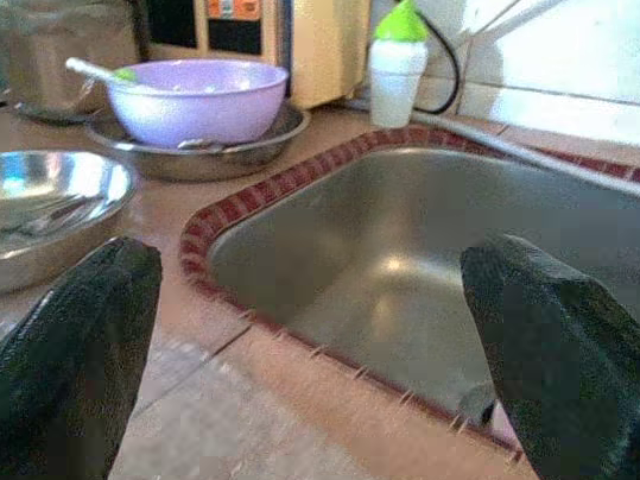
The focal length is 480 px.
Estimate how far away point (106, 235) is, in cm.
24.9
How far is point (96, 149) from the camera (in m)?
0.411
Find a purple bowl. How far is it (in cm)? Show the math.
Location: (226, 102)
Edges: (112, 107), (283, 97)
Size in the image = √((283 - 112)² + (107 - 97)²) = 171 px
Physical size ≈ 12.7 cm
Distance = focal length · physical size / size in the image = 480 · 12.7 / 171 = 35.6 cm
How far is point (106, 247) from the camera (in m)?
0.088
